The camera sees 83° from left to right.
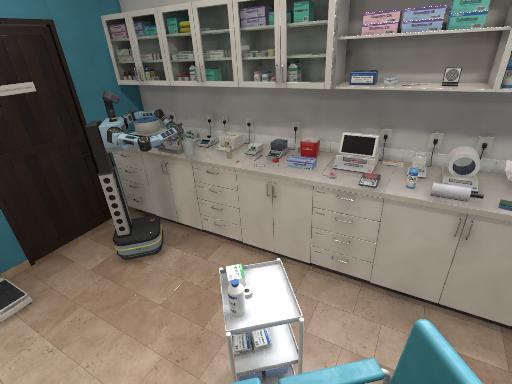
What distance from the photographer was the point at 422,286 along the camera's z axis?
2096mm

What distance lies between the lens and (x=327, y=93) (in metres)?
2.457

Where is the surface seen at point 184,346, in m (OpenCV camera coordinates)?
(-0.493, 1.066, 2.002)

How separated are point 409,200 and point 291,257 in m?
1.140

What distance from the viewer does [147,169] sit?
3.124 metres

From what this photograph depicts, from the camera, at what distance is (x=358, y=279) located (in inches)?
96.00

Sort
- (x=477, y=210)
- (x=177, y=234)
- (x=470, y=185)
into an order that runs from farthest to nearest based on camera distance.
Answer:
1. (x=177, y=234)
2. (x=470, y=185)
3. (x=477, y=210)

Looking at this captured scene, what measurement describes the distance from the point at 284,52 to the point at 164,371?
235.6cm

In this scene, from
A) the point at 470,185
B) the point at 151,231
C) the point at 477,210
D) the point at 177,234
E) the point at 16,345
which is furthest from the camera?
the point at 177,234

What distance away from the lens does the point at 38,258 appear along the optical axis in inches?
114.88

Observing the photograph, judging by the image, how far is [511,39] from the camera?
158.0 cm

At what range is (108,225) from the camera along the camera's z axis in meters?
3.447

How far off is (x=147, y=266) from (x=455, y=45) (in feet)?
9.845

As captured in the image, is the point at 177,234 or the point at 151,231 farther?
the point at 177,234

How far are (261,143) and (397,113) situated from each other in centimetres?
118.2

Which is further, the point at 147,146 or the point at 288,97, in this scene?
the point at 288,97

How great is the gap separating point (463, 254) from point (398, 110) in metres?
1.125

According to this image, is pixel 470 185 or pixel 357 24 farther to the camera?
pixel 357 24

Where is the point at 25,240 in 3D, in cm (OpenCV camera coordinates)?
(-221.4, 46.6, 278.7)

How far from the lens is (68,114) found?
292.2cm

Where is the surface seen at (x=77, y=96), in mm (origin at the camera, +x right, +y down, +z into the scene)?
(-1804, -965, 2932)

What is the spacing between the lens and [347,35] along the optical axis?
2.187 metres

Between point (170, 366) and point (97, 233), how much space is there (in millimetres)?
2009
